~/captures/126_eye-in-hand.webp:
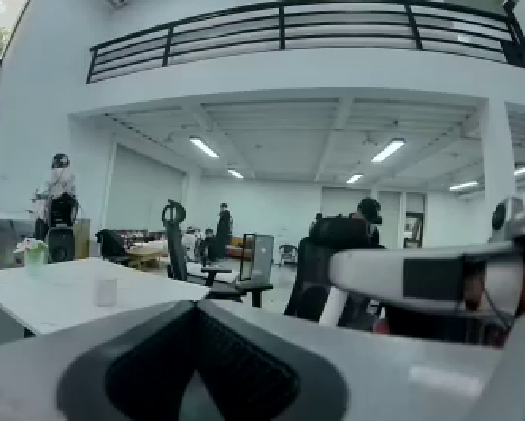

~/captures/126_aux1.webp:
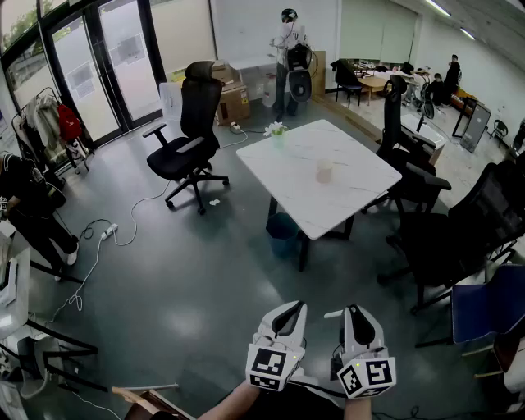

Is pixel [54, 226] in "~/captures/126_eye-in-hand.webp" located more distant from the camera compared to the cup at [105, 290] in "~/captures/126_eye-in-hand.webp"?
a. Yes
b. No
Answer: a.
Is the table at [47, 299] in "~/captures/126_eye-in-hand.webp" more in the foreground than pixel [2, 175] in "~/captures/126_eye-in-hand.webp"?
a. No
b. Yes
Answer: b.
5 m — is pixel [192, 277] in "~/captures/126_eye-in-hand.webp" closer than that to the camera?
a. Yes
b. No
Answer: a.
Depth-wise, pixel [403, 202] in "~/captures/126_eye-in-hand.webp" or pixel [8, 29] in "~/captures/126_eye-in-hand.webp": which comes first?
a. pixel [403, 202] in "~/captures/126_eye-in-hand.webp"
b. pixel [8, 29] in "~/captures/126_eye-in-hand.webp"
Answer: b.
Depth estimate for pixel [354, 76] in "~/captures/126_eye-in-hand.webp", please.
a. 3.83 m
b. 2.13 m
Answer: b.
